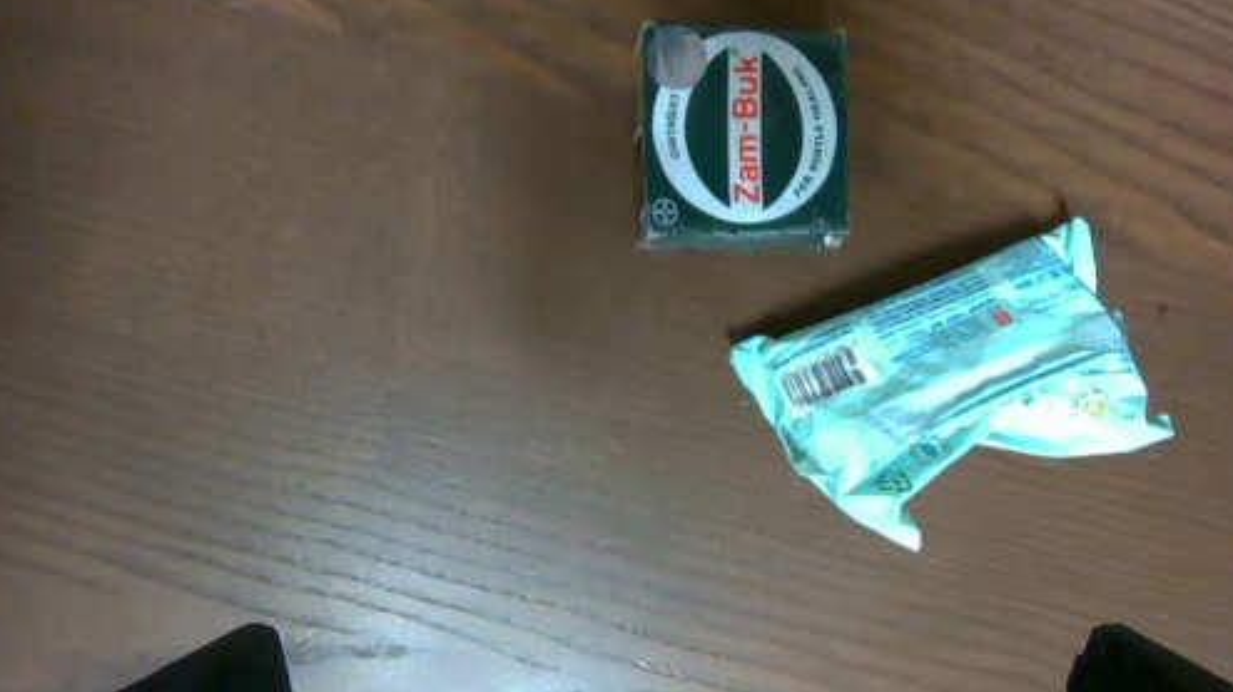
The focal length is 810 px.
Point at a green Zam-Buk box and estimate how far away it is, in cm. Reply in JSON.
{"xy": [746, 85], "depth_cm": 23.8}
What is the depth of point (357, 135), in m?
0.246
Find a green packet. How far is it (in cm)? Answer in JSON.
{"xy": [977, 362], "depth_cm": 24.0}
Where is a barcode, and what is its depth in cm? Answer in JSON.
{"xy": [828, 374], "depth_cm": 24.4}
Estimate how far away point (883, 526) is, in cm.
23.7
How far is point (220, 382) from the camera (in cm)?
24.3
